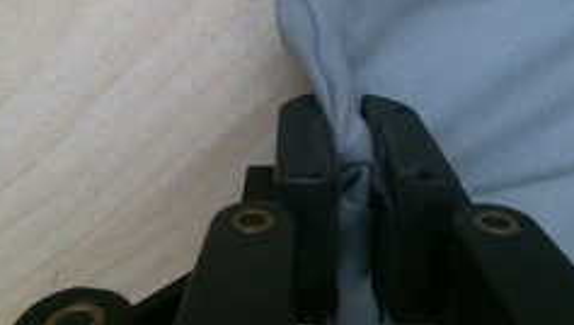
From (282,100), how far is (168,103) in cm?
2.7

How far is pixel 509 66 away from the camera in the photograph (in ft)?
0.313

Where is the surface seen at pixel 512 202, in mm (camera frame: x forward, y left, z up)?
(96, -41, -7)

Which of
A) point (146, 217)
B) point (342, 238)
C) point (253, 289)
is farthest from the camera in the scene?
point (146, 217)

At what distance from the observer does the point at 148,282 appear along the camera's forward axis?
0.115 metres

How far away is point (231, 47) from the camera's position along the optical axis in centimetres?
11.8

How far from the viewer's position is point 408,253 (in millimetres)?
80

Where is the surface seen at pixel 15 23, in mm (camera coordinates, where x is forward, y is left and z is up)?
(120, 63, 32)

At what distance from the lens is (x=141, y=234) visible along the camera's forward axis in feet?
0.381

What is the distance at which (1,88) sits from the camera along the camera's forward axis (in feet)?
0.391

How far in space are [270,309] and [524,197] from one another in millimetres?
59

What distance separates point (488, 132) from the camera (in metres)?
0.096

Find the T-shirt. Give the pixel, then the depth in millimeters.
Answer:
(560, 6), 96 millimeters

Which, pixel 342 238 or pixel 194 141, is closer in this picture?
pixel 342 238

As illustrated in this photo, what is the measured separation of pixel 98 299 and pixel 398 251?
0.042 metres

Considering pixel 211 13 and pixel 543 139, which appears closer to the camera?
pixel 543 139

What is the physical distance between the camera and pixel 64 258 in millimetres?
116
